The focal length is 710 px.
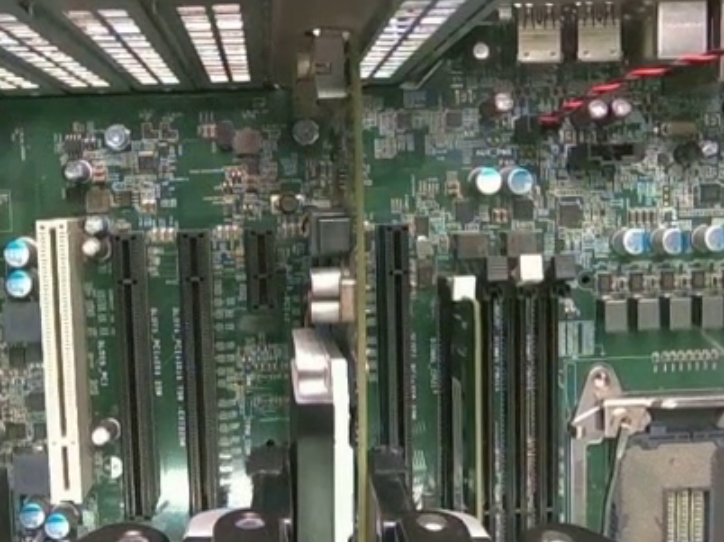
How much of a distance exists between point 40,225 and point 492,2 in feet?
0.465

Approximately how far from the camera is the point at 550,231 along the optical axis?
23.2cm

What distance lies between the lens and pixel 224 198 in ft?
0.715

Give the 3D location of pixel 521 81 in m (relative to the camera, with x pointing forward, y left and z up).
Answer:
(0.224, -0.049, 0.059)

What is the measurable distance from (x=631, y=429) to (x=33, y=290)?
19.4 cm

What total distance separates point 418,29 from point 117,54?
6.9 cm

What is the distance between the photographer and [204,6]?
12.3 centimetres

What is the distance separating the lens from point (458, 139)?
22.6 cm

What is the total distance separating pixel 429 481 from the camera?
9.19 inches

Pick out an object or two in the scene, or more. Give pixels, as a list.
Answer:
- gpu [325, 406]

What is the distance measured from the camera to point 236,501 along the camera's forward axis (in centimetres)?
22.6

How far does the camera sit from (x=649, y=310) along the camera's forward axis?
23.5 cm

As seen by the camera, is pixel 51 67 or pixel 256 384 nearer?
pixel 51 67

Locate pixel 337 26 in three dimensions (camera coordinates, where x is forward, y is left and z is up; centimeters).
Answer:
(13.8, 0.5, 4.8)

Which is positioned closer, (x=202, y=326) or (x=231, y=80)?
(x=231, y=80)

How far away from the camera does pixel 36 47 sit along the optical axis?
5.71 inches

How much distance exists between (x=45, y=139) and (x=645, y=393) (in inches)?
8.17

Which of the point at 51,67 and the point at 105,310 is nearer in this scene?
the point at 51,67
